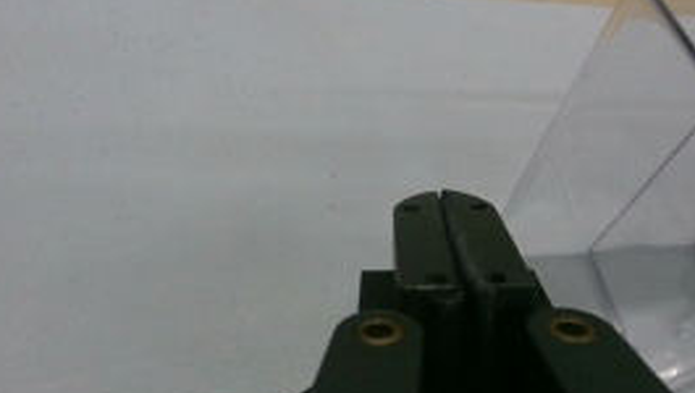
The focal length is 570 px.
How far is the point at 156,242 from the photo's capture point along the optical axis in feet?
0.544

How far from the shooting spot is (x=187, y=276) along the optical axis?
0.161 m

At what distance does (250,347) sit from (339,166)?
2.64 inches

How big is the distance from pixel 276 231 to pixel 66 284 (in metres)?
0.057

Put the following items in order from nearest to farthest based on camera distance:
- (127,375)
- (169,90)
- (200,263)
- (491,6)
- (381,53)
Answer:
(127,375) → (200,263) → (169,90) → (381,53) → (491,6)

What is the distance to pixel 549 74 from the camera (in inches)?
9.16

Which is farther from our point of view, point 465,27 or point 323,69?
point 465,27

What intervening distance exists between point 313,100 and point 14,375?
12.1 centimetres

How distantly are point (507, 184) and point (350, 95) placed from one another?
66 mm

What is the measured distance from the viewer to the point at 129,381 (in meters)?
0.142

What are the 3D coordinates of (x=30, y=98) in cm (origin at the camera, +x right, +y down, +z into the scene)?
(-10.2, -3.2, 19.2)

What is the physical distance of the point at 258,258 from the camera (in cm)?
16.6

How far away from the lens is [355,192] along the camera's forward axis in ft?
0.604

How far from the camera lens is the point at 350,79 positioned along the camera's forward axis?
0.708 ft

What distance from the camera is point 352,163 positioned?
191 millimetres

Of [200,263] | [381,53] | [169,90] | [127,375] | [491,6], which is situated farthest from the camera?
[491,6]

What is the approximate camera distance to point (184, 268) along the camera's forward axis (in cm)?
16.2

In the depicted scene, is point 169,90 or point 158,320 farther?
point 169,90

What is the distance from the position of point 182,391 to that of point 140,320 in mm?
22

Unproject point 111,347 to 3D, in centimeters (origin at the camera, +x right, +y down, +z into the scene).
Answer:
(-5.9, 3.8, 14.7)

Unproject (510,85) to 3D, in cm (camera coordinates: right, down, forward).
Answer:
(6.6, -4.5, 22.6)

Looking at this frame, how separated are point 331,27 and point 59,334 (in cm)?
14.9
